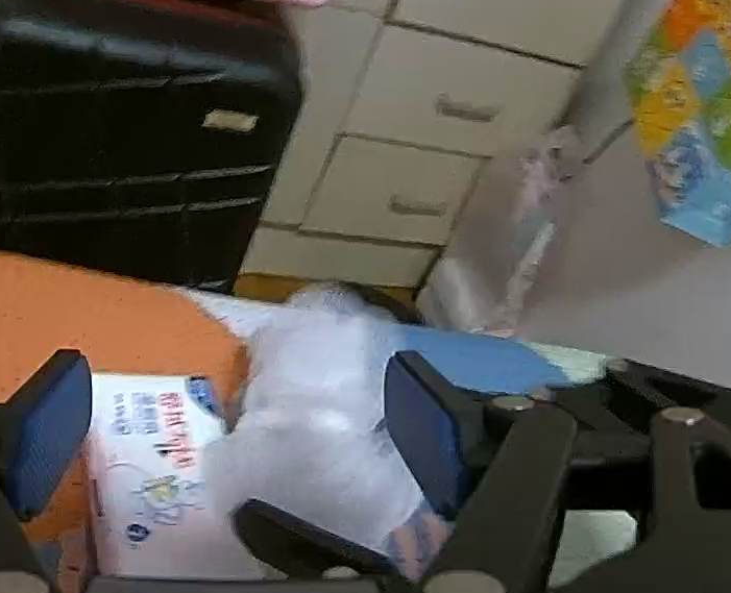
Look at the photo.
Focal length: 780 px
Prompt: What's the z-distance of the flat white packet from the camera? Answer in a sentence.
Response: Relative to the camera, the flat white packet sits at a depth of 0.222 m.

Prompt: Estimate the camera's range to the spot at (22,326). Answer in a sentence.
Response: The spot at (22,326) lies at roughly 0.259 m from the camera.

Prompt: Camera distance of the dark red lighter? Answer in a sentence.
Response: I can't find the dark red lighter in this picture.

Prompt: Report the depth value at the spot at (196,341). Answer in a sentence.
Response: The estimated depth of the spot at (196,341) from the camera is 0.288 m.

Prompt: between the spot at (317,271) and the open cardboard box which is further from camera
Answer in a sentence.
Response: I can't tell, because I don't see any open cardboard box.

